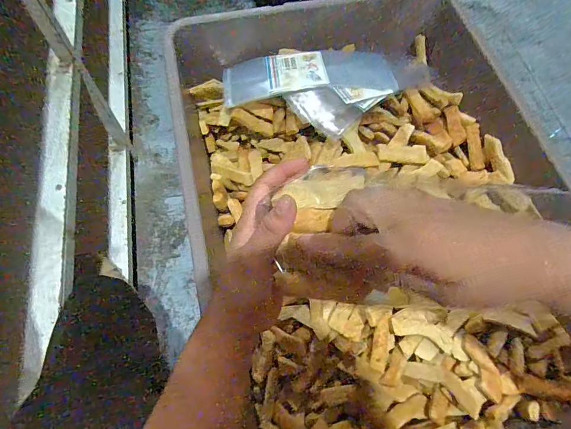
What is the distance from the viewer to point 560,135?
39.1 centimetres

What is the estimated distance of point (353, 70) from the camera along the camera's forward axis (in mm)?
503

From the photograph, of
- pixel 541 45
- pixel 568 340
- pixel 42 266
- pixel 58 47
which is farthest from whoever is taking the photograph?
pixel 58 47

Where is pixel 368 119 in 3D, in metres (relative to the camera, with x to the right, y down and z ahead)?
(0.111, -0.127, 0.501)

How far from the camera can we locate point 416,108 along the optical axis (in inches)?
20.27

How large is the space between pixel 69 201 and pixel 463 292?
54.7 centimetres

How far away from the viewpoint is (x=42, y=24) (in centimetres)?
60.5

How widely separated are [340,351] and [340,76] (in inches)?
13.37

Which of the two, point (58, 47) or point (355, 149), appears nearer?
point (355, 149)

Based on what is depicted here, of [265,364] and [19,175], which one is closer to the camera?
[265,364]

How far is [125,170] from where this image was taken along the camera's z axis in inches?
34.11

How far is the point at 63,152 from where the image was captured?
586mm

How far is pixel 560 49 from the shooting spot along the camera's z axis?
0.381 meters

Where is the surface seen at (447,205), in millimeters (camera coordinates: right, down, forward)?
(196, -10, 453)

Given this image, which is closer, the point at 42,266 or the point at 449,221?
the point at 449,221

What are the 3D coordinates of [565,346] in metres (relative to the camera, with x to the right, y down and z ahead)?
(0.258, 0.122, 0.344)

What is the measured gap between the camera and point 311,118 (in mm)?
474

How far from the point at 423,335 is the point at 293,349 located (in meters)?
0.140

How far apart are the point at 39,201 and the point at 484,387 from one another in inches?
23.86

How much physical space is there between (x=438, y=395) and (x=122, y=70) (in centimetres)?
102.6

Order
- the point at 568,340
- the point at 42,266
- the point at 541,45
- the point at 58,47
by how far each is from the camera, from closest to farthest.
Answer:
the point at 568,340
the point at 541,45
the point at 42,266
the point at 58,47

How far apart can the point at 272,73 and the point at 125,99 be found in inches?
24.47

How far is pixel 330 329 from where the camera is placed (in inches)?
16.64
